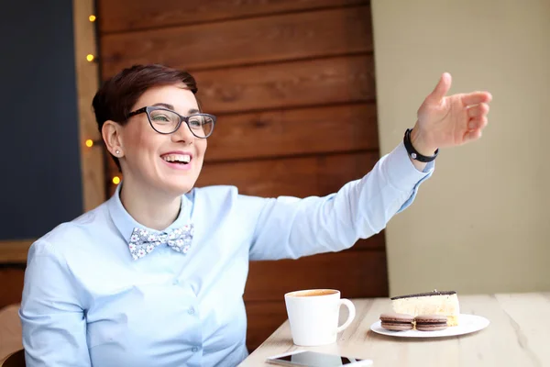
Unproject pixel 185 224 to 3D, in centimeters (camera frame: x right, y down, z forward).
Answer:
(-24, 11, 170)

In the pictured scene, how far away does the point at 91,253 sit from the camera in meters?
1.55

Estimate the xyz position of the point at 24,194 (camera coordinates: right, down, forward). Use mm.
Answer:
(-1120, 47, 2832)

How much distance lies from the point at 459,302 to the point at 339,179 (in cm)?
99

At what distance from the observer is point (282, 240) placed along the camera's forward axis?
1771 millimetres

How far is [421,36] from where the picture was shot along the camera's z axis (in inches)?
86.0

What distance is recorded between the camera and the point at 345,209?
1.65 m

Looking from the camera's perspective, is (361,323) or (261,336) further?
(261,336)

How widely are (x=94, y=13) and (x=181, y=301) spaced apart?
1641 mm

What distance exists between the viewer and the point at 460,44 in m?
2.15

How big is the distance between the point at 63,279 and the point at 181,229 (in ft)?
1.04

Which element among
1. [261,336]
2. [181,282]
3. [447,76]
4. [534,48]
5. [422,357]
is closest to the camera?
[422,357]

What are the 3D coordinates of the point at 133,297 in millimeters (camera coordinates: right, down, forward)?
(-336, 271, 1507)

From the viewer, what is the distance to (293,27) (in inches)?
98.6

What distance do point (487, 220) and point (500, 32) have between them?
2.06 feet

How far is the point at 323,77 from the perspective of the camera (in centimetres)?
248

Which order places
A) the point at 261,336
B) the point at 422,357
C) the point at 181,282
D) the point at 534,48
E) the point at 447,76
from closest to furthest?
the point at 422,357 → the point at 447,76 → the point at 181,282 → the point at 534,48 → the point at 261,336

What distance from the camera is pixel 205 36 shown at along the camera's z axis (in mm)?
2600

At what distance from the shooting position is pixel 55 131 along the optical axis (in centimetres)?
278

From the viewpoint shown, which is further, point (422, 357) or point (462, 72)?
point (462, 72)

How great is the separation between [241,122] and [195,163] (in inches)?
37.5

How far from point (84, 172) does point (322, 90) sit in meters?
1.08
